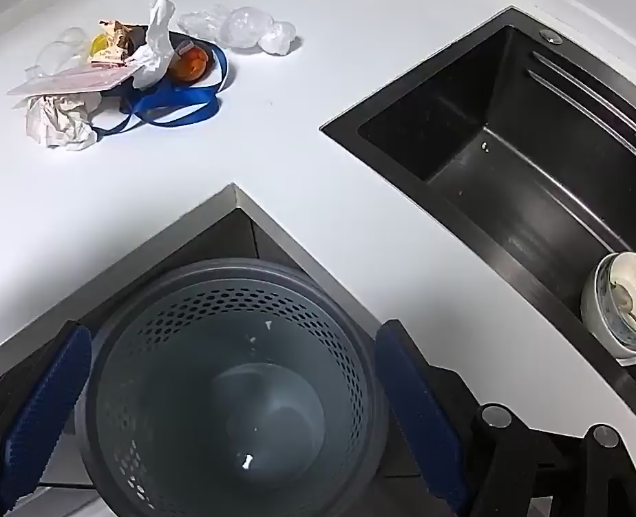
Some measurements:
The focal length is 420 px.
Prompt: Which has the lower depth value, the surface at x=137, y=445 or the surface at x=352, y=317? Format: JSON
Response: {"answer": "surface at x=352, y=317"}

Prompt: Which has the lower depth value, the surface at x=230, y=82 or the surface at x=398, y=188? Format: JSON
Response: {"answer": "surface at x=398, y=188"}

Prompt: Which has the lower depth value, the surface at x=473, y=57 or the surface at x=350, y=149? Format: JSON
Response: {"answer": "surface at x=350, y=149"}

Prompt: Depth of the surface at x=368, y=209 from the viewer in centimetres? Format: JSON
Response: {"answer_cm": 32.4}

Prompt: distance the surface at x=350, y=149 and the surface at x=398, y=188
Use centimetres. Format: JSON
Response: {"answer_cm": 5.6}

